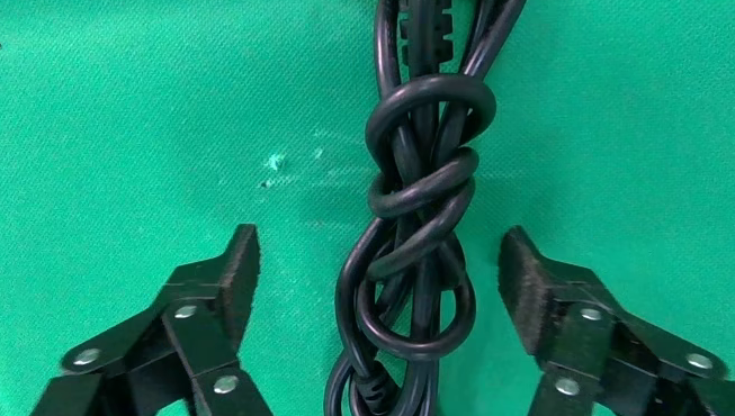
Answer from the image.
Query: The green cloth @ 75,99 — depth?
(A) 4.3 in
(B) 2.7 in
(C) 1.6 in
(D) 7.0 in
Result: (D)
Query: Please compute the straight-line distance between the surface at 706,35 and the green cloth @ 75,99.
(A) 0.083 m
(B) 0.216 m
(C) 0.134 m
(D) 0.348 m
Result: (B)
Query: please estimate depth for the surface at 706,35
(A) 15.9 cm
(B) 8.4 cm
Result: (A)
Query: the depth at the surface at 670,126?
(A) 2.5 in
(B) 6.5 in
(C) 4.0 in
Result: (B)
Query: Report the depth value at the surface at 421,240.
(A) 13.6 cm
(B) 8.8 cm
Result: (A)
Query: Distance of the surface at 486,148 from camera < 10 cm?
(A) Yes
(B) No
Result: (B)
